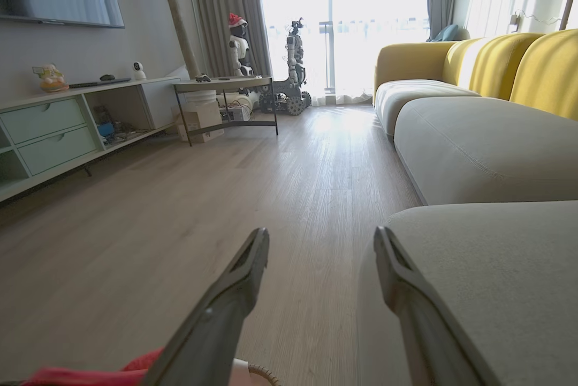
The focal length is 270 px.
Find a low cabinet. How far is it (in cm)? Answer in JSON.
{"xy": [46, 133], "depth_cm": 130.1}
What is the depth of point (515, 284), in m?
0.279
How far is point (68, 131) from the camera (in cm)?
141.1
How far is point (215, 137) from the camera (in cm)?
246.6
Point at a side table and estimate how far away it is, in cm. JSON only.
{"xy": [222, 85], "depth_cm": 194.9}
